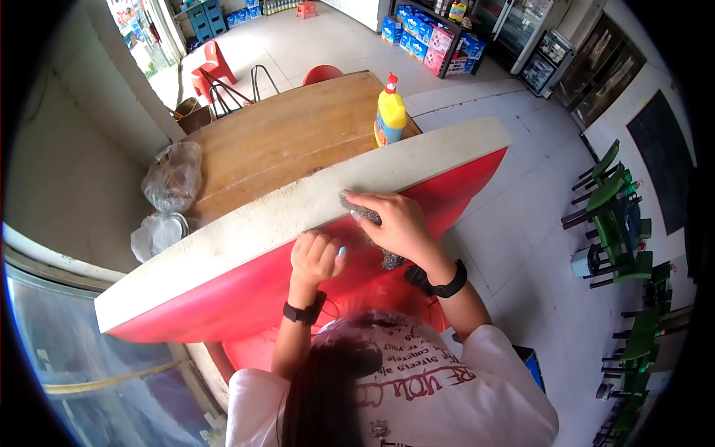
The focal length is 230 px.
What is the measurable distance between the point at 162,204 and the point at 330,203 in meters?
0.64

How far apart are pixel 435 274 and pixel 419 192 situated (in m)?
0.16

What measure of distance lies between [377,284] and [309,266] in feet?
2.25

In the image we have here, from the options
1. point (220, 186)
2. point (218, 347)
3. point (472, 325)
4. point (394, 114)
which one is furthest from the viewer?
point (218, 347)

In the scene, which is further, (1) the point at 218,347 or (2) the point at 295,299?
(1) the point at 218,347

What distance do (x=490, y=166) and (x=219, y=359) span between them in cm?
123.0

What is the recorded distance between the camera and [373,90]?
842 mm

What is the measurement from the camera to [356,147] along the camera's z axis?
770 millimetres

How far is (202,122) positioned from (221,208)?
1.37m

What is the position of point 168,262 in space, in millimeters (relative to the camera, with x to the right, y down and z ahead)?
(-346, 68, 324)

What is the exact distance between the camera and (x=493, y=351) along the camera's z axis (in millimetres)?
253

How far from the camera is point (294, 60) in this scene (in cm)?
191.1

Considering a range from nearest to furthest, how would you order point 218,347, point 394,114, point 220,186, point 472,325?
point 472,325, point 394,114, point 220,186, point 218,347

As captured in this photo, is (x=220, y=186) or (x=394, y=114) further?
(x=220, y=186)

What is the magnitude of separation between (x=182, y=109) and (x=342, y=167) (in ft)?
6.25

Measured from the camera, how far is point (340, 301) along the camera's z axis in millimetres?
948

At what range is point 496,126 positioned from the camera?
0.46m

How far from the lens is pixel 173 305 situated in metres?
0.32

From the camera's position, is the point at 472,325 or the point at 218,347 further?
the point at 218,347

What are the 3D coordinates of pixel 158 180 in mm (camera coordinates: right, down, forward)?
(-694, -166, 586)

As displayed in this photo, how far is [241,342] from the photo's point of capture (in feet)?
2.79

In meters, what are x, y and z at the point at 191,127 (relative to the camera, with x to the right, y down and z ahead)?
(-1.302, -0.801, 1.383)

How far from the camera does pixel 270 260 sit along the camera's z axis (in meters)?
0.37
